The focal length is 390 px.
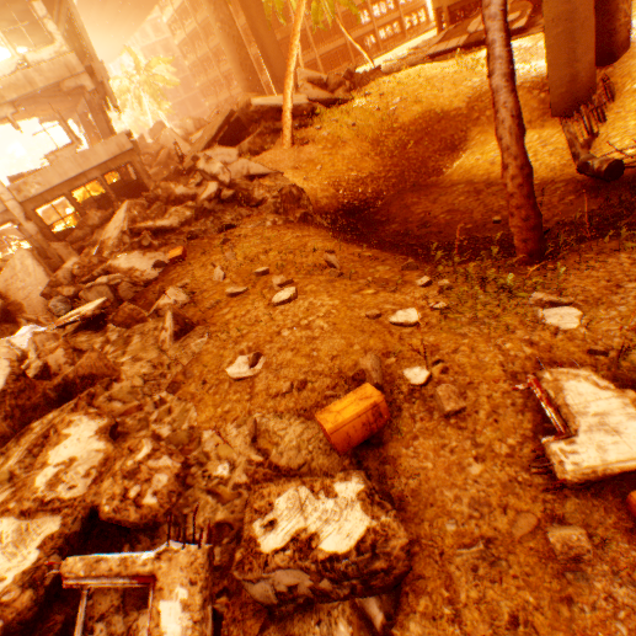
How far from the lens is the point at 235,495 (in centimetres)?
453

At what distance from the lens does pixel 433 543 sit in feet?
11.7

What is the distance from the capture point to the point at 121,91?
40997 millimetres

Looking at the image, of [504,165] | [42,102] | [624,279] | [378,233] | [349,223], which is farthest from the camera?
[42,102]

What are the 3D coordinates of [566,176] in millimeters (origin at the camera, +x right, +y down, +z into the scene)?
(7348, -4204, 11408)

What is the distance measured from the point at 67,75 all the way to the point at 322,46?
39.4 meters

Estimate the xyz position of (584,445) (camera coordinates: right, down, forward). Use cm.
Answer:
(235, 111, 350)

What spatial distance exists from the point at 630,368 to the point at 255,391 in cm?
442

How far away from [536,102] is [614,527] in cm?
1838

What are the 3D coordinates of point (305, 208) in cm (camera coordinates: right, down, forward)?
(-39, -354, 1247)

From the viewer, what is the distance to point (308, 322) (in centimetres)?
628

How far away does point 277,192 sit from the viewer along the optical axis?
13285 millimetres

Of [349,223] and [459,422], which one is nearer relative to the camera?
[459,422]

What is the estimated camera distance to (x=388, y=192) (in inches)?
581

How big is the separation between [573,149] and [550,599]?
12.9 metres

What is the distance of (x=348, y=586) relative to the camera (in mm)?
3301

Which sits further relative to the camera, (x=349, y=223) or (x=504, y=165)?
(x=349, y=223)

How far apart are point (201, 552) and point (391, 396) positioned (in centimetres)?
257

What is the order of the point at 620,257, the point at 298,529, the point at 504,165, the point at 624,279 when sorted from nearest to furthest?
the point at 298,529
the point at 624,279
the point at 620,257
the point at 504,165

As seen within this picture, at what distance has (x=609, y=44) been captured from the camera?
14.7 meters

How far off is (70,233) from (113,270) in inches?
339

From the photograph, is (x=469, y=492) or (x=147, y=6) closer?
(x=469, y=492)

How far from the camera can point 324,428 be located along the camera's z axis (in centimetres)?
428
